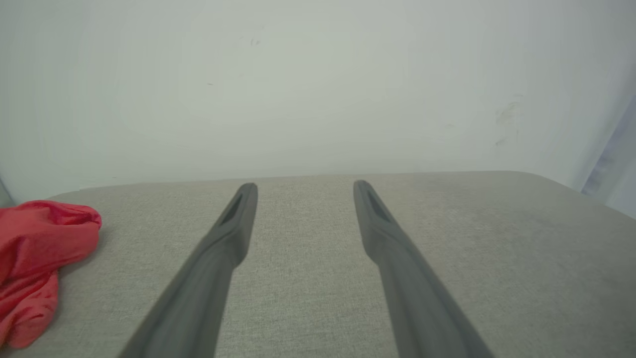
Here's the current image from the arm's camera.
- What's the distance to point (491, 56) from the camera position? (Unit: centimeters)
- 63.8 cm or so.
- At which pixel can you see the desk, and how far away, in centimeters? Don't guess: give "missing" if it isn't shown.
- (496, 248), 30.9 cm
